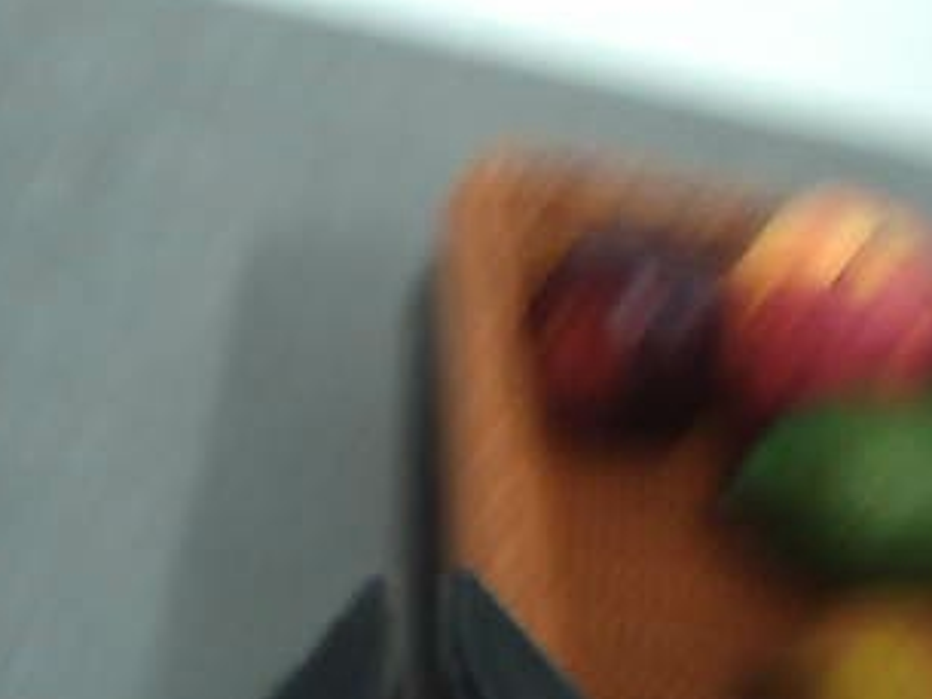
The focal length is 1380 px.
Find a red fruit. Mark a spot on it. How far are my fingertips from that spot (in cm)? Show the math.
Where the fingertips would meet: at (435, 616), depth ≈ 12.3 cm
Red fruit: at (627, 309), depth ≈ 40.4 cm
Ahead = object depth − fingertip depth = 40.4 − 12.3 = 28.1 cm
Right of the fingertips ≈ 5.8 cm
Down from the fingertips ≈ -2.2 cm
Straight-line distance = √(ahead² + right² + down²) = √(28.1² + 5.8² + (-2.2)²) = 28.8 cm
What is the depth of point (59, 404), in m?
0.405
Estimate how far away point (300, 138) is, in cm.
61.6
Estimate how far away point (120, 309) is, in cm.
45.8
